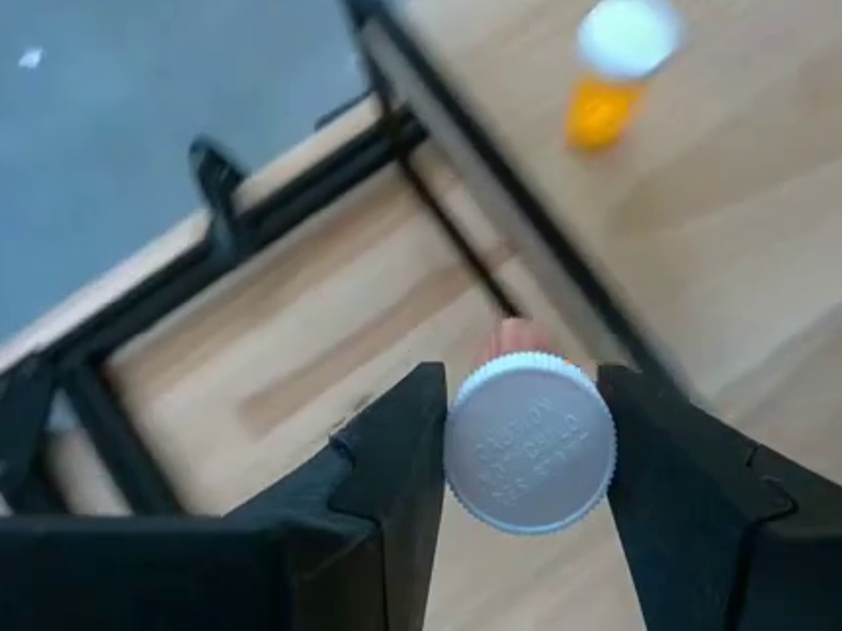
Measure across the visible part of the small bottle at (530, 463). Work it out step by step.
Actual size ≈ 2.7 cm
Opposite edges: (530, 352), (530, 534)
Size in pixels = 534 − 352 = 182 px
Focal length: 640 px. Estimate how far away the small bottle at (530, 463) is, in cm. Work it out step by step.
Depth = focal length × actual size ÷ size in pixels = 640 × 2.7 ÷ 182 = 9.5 cm
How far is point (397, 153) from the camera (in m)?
0.390
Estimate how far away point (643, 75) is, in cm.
18.6
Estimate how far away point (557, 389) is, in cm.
9.2
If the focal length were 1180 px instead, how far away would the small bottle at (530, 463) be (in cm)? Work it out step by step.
Depth = focal length × actual size ÷ size in pixels = 1180 × 2.7 ÷ 182 = 17.5 cm
